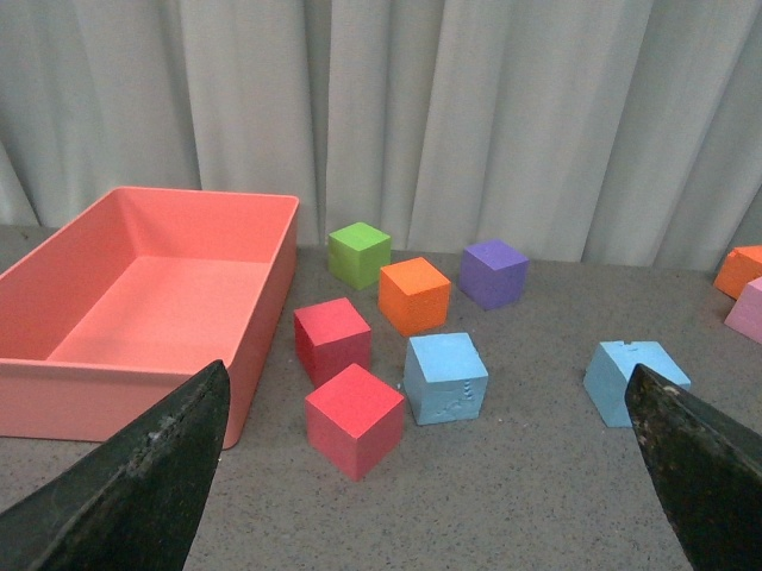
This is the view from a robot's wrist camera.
Along the gripper's pointing direction, the blue block seen at <445, 377> lies ahead of the fingertips by 0.246 metres.
With the gripper as reference, the blue block seen at <445, 377> sits to the right.
